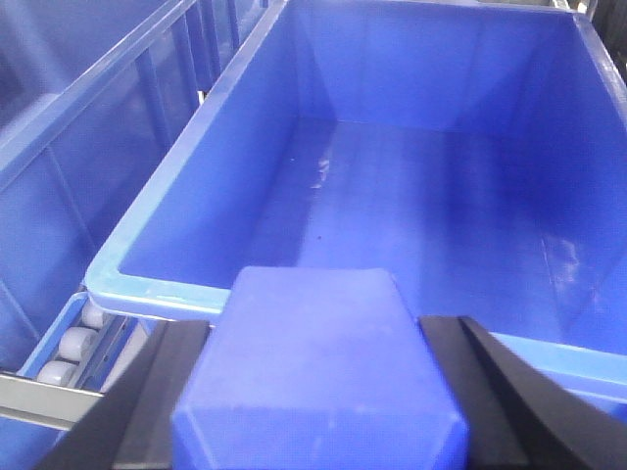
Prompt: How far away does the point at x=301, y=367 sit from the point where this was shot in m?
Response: about 0.077 meters

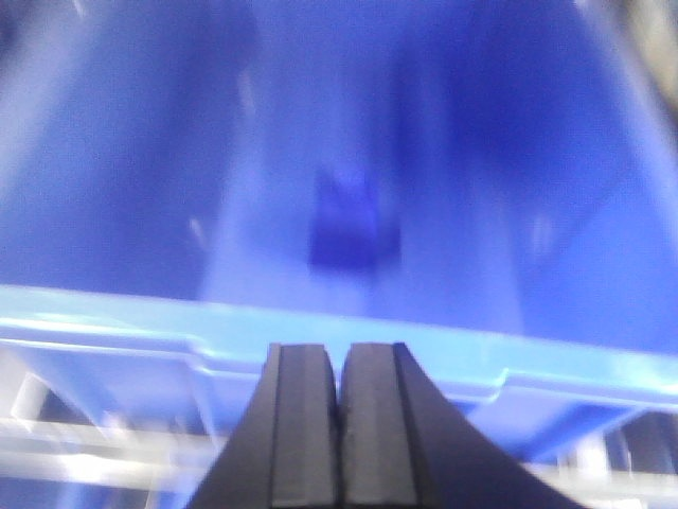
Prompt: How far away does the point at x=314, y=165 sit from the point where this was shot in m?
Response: about 0.498 meters

